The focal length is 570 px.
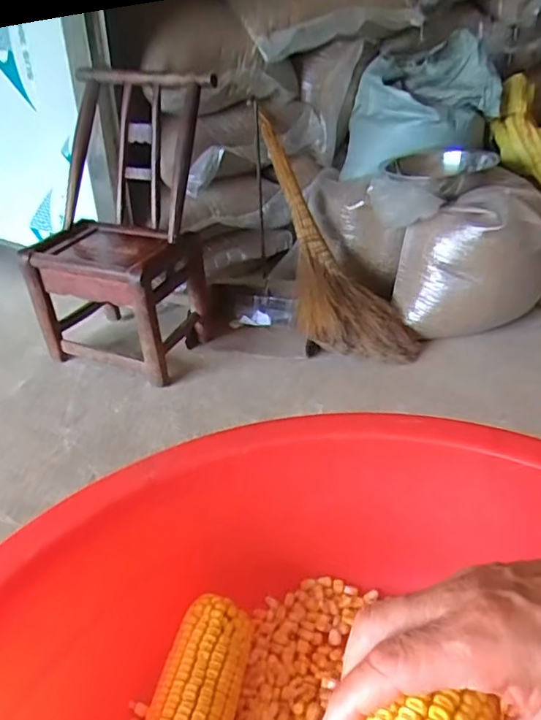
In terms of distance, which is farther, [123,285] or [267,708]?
[123,285]

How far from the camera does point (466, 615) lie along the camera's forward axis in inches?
9.22

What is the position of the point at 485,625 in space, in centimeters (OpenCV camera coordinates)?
(8.6, 10.6, 22.8)

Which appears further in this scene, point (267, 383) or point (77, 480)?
point (267, 383)

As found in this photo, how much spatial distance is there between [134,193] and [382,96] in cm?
70.2

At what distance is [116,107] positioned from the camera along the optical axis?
4.378 feet

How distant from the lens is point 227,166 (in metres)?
1.528

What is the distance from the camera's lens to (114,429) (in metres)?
1.194

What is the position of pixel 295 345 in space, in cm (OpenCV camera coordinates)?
(6.3, -3.8, 143.0)

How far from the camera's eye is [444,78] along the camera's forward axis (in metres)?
1.520

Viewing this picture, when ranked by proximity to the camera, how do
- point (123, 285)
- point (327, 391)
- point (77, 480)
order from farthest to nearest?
point (327, 391) > point (123, 285) > point (77, 480)

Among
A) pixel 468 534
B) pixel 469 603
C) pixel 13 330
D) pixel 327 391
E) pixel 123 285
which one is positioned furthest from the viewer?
pixel 13 330

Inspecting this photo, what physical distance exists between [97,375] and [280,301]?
51.9 cm

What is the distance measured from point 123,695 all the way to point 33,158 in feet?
5.207

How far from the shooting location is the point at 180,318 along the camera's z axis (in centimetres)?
153.6

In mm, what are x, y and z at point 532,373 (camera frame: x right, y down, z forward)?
(620, 32, 1347)

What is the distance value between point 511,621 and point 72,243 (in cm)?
133.9

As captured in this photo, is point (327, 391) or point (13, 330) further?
point (13, 330)

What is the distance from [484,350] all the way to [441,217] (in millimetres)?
344

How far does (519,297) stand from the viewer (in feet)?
4.822

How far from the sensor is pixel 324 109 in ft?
5.219

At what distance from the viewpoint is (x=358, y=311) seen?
1397mm

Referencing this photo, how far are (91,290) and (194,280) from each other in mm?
241
